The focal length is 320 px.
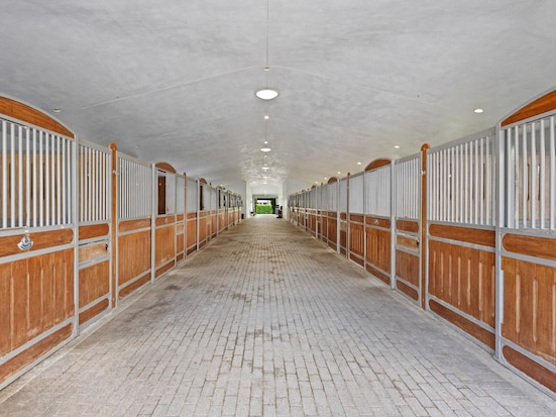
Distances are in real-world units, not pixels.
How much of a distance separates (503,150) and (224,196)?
44.6ft

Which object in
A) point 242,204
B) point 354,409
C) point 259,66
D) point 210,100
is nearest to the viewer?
point 354,409

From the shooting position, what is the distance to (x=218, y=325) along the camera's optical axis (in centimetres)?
330

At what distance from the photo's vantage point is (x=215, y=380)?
225 cm

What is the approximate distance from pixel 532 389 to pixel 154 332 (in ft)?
9.87

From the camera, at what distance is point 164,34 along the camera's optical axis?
463 centimetres

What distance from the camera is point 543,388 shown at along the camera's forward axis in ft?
7.30

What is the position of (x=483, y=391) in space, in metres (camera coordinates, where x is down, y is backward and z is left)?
(1.21, -2.22, -1.36)

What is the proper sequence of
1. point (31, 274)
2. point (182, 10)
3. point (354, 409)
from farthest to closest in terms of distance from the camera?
1. point (182, 10)
2. point (31, 274)
3. point (354, 409)

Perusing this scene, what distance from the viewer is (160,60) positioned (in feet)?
17.9

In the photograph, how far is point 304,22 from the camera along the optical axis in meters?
4.42

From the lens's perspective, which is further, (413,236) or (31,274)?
(413,236)

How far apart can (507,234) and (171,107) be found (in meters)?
7.61

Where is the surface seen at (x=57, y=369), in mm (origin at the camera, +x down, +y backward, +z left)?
(1209, -2355, 1666)

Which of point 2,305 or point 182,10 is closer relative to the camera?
point 2,305

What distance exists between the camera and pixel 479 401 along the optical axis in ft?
6.91

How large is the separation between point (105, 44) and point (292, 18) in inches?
111

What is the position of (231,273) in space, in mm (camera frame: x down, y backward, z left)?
(1180, -5885, 855)

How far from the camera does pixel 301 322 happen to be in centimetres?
344

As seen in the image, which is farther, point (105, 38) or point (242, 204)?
point (242, 204)

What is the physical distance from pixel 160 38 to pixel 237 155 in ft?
38.6

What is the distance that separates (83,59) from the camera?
16.8ft

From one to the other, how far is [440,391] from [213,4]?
4.52 meters
